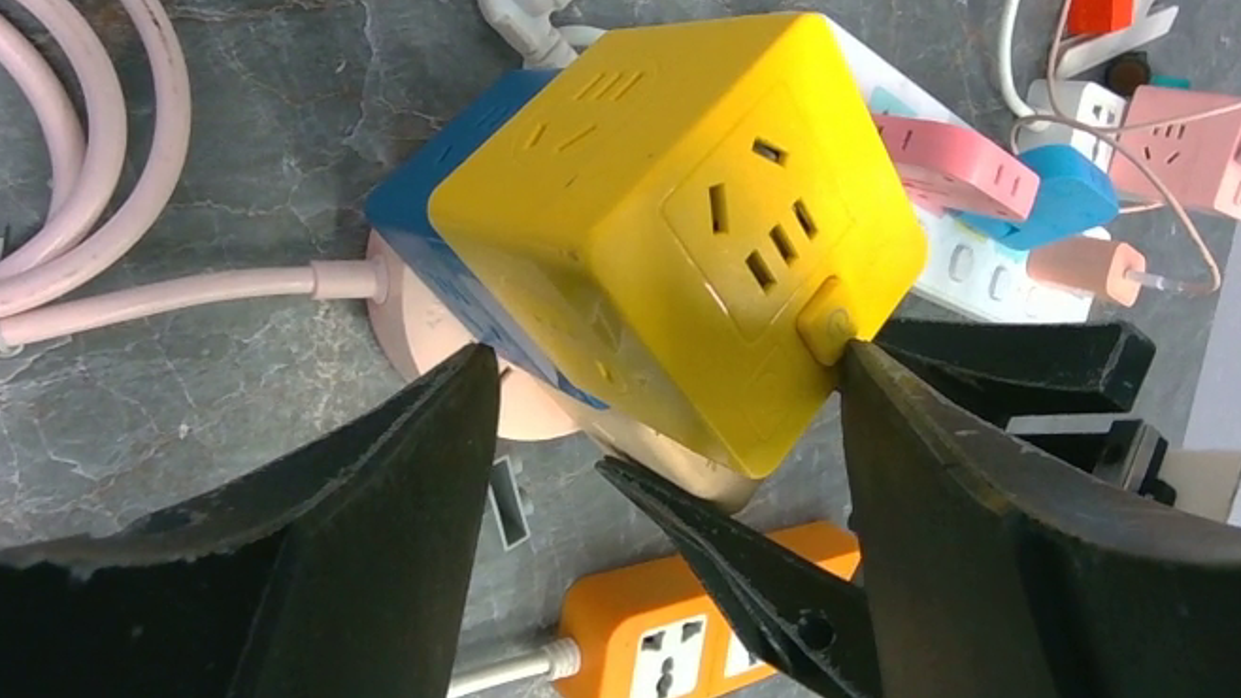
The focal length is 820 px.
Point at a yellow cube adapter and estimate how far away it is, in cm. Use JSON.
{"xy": [674, 217], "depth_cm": 11.8}
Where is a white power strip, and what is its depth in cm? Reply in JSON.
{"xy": [974, 280], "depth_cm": 39.8}
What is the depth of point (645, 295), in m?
0.117
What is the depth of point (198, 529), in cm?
6.9
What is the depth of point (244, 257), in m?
0.218
